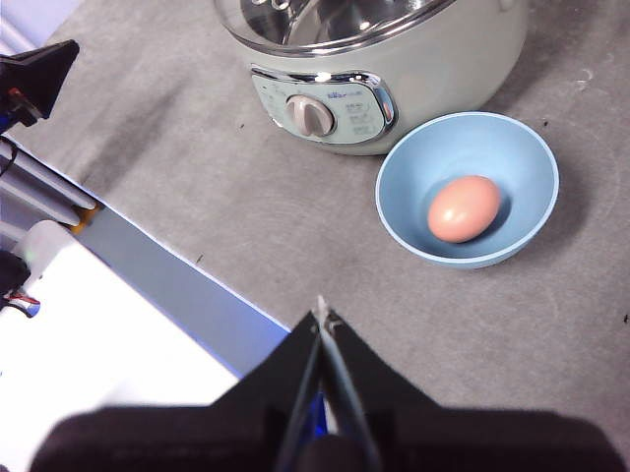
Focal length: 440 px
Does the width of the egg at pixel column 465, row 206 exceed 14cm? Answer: no
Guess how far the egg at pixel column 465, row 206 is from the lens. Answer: 32.1cm
